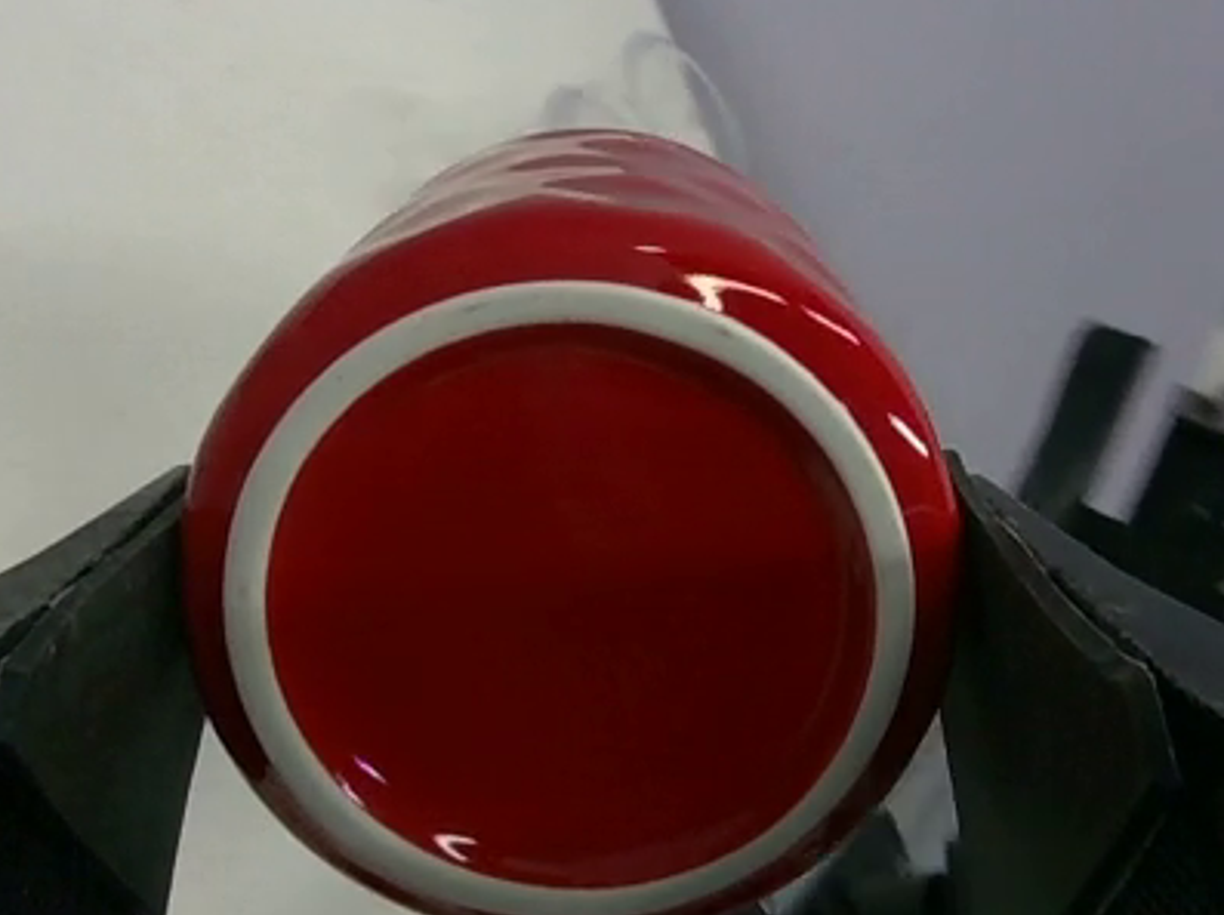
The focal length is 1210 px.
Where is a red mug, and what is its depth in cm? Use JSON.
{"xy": [575, 525], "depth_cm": 11.1}
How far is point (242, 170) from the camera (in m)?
0.488
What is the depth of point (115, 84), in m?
0.453
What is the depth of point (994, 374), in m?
0.874
